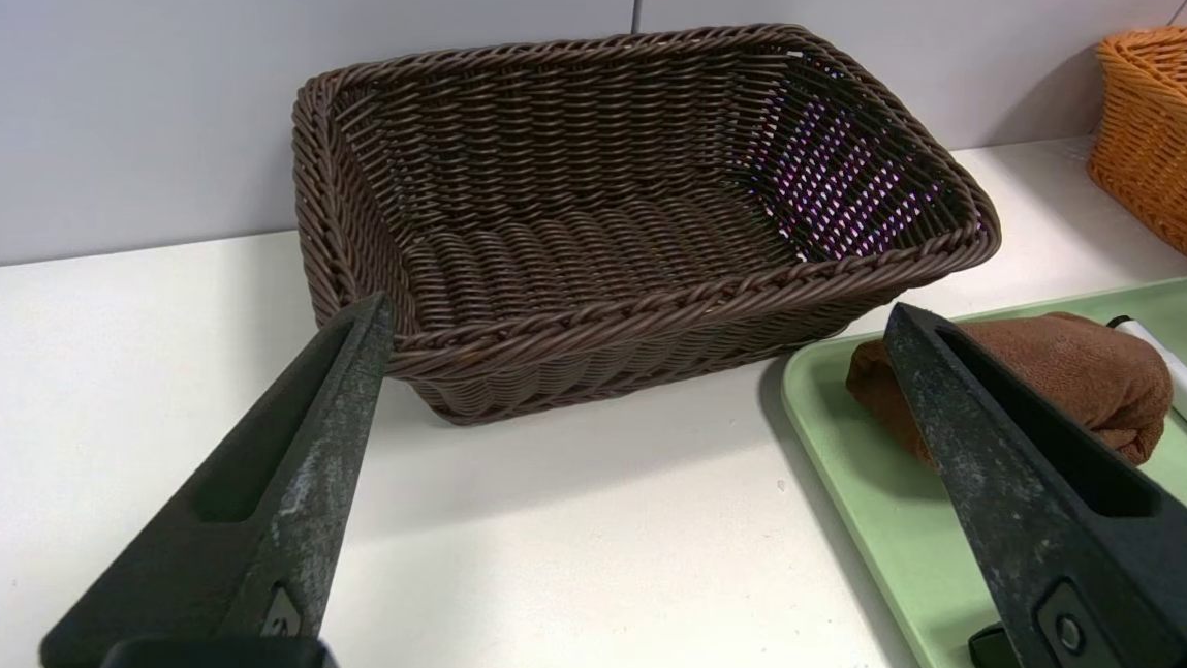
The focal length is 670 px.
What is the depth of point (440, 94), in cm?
34.9
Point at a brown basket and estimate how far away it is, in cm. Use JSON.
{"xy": [629, 208], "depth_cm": 42.1}
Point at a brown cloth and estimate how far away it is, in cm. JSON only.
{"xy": [1088, 365], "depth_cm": 29.0}
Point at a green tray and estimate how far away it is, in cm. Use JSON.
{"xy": [891, 499], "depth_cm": 30.8}
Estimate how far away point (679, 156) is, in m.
0.419
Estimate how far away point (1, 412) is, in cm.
31.9
